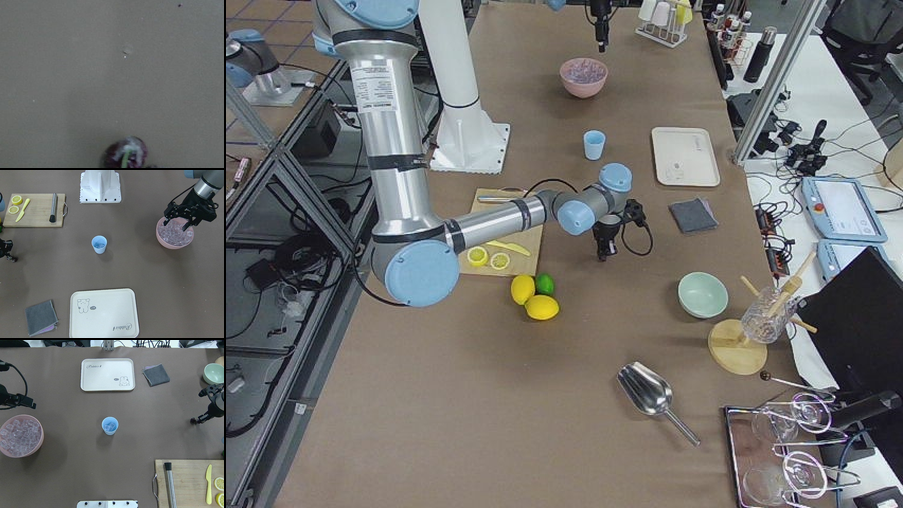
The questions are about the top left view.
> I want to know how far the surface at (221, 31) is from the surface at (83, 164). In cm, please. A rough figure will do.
Close to 12 centimetres.
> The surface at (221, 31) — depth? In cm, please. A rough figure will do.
Maybe 17 centimetres.
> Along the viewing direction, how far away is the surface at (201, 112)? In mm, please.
I'd estimate 172 millimetres.
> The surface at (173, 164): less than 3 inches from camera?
no
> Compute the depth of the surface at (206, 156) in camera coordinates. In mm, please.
I'd estimate 174 millimetres.
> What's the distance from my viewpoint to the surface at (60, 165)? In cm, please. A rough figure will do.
That's 19 centimetres.
